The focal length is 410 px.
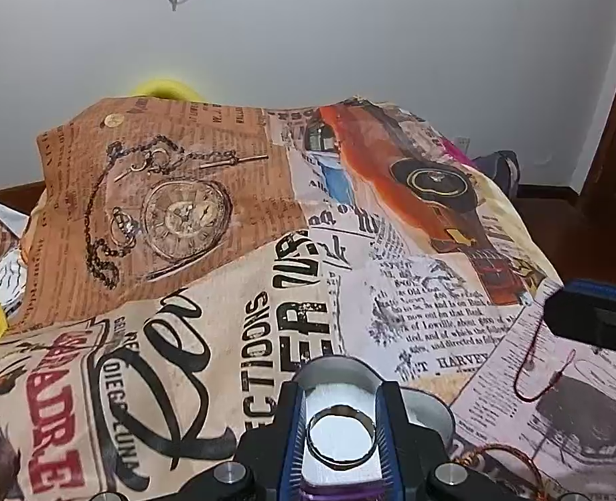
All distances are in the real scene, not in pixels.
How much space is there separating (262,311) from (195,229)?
261 millimetres

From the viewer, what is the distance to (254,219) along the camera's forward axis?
1.739 ft

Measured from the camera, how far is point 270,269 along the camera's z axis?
0.366 meters

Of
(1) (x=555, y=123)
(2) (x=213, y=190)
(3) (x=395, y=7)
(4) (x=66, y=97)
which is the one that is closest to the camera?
(2) (x=213, y=190)

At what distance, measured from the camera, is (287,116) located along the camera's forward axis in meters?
0.833

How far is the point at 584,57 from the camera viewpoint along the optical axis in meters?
1.528

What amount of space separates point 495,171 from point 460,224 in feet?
3.459

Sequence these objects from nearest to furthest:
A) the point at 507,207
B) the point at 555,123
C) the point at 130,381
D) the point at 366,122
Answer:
the point at 130,381, the point at 507,207, the point at 366,122, the point at 555,123

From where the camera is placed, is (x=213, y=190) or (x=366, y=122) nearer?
(x=213, y=190)

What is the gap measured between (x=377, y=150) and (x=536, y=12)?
1355 mm

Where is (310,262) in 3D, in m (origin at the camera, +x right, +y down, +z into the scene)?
(0.002, 0.011, 0.383)

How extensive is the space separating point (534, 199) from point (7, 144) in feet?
8.051

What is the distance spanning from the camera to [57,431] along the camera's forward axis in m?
0.217

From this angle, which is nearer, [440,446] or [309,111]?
[440,446]

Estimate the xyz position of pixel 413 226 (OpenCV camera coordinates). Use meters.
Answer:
(0.157, -0.037, 0.603)

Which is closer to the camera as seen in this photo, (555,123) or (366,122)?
(366,122)

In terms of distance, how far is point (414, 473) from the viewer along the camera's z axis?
0.075m

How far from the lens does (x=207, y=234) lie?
538 millimetres

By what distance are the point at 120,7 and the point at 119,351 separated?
50.13 inches

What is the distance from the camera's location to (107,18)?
3.531 ft

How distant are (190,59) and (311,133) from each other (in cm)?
74.3

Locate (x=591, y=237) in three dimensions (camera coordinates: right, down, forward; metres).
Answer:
(1.423, -0.101, 1.724)

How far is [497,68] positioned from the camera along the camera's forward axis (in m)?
1.508
